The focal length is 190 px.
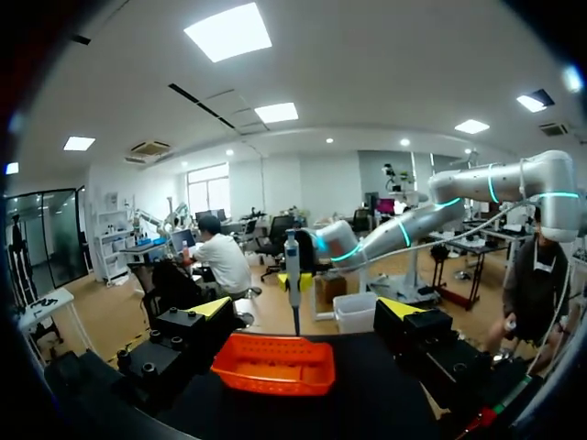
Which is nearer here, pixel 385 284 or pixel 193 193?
pixel 385 284

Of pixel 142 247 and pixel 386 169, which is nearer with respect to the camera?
pixel 386 169

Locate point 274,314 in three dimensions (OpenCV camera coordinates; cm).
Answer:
(-31.9, 97.1, 204.4)

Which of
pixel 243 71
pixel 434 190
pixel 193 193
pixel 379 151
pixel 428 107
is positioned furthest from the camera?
pixel 193 193

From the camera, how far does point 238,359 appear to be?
46.4cm

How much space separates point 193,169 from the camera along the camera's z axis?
504.2 centimetres

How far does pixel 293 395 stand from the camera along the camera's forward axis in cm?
34.2

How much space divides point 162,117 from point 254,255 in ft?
10.539

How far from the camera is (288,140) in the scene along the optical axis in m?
3.876

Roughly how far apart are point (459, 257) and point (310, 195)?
12.897 ft

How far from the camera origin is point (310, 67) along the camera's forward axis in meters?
1.522

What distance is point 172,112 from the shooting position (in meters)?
1.858

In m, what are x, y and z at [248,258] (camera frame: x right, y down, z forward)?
(-1.164, 0.632, 4.000)

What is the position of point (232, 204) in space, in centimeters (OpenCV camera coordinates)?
(-197.6, -68.6, 520.0)

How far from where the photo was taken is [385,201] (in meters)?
4.849

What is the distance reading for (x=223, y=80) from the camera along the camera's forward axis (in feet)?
5.021

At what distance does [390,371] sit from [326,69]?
241.8 centimetres

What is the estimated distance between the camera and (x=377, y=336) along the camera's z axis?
1.771 feet

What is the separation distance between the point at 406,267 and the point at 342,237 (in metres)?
3.116

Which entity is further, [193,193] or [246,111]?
[193,193]

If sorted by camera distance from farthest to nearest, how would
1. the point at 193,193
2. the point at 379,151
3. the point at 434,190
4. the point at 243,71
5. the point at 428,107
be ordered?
1. the point at 193,193
2. the point at 379,151
3. the point at 428,107
4. the point at 243,71
5. the point at 434,190

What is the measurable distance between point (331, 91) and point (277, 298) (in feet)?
9.263

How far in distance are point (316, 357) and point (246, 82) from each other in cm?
247.5
